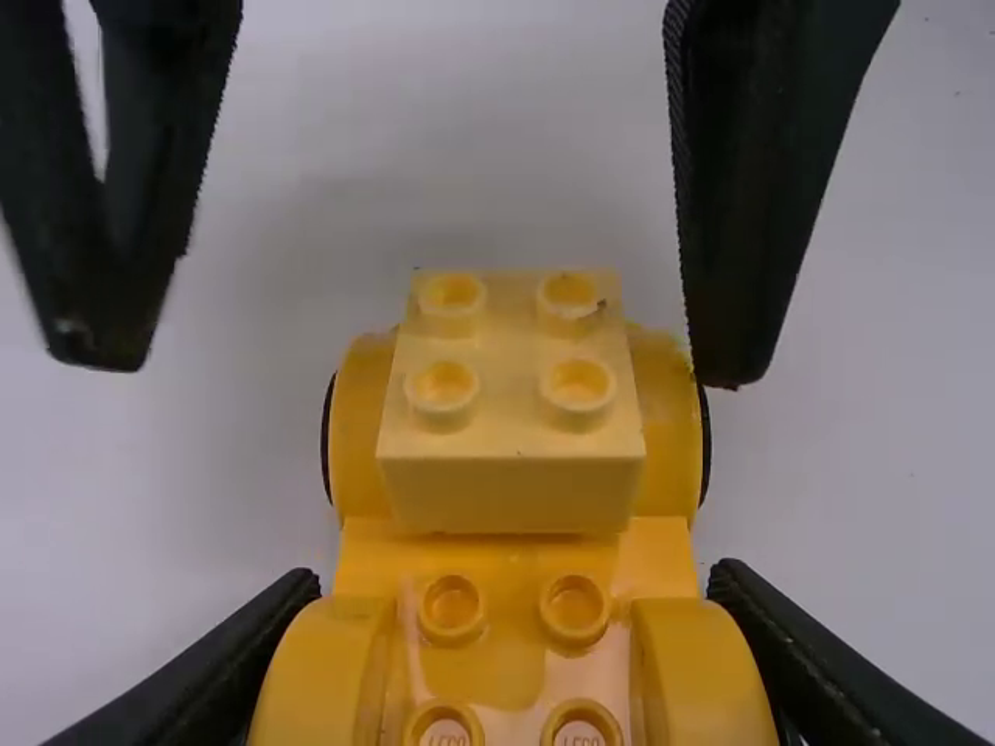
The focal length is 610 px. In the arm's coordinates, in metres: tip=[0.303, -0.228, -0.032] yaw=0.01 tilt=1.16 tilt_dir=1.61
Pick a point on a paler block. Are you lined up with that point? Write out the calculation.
Paler block: pixel (510, 490)
Going straight down, the gripper lands at: (513, 599)
Gap right in the picture: about 0.002 m
Gap up in the picture: about 0.005 m
Picture right, in the arm's axes = (cos(yaw), sin(yaw)) = (cos(0.01), sin(0.01)) = (1.000, 0.010)
Picture up, in the arm's axes = (-sin(yaw), cos(yaw)) = (-0.010, 1.000)
Move = gap right * picture right + gap up * picture up = 0.002 * (1.000, 0.010) + 0.005 * (-0.010, 1.000) = (0.002, 0.005) m
Target = tip + move = (0.303, -0.228) + (0.002, 0.005) = (0.305, -0.223) m
Distance to move = sqrt(0.002^2 + 0.005^2) = 0.005 m
Lined up (within 0.02 m)? 0.005 < 0.02, so yes
